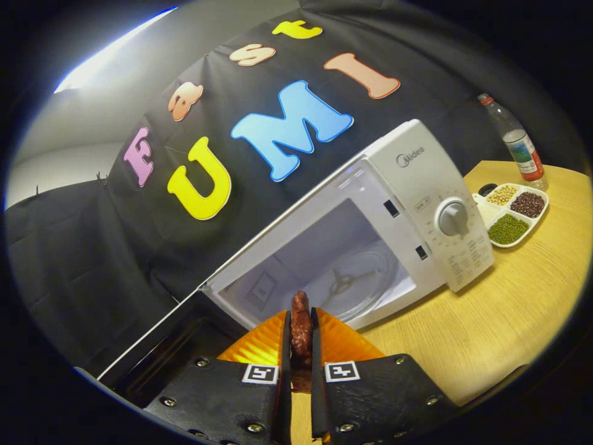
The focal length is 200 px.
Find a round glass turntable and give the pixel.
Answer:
(354, 281)

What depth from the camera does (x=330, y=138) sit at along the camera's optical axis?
0.60 metres

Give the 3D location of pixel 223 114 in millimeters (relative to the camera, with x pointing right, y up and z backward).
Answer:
(-294, 500, -664)

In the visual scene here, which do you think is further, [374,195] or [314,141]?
[314,141]

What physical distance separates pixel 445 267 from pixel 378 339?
16.3cm

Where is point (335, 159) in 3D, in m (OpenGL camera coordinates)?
(0.122, 0.234, -0.612)

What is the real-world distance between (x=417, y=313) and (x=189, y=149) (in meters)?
0.96

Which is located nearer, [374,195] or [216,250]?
[374,195]

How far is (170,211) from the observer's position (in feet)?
2.65

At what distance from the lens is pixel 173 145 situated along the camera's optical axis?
0.75 m

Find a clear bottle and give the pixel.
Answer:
(517, 145)

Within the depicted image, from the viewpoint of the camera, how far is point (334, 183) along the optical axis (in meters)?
0.20

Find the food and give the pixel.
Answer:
[301,327]

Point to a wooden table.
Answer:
[517,309]

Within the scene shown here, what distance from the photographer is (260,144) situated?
0.66 meters

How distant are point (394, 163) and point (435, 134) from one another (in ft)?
1.85

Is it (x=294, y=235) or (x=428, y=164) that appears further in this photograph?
(x=294, y=235)

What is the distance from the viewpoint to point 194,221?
78.7cm

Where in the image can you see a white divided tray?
[480,204]

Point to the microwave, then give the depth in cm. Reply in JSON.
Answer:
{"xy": [431, 179], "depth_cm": 16.5}

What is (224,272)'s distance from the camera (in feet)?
0.88

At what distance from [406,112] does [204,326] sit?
2.751 ft

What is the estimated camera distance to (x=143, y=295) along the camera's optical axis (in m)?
0.73
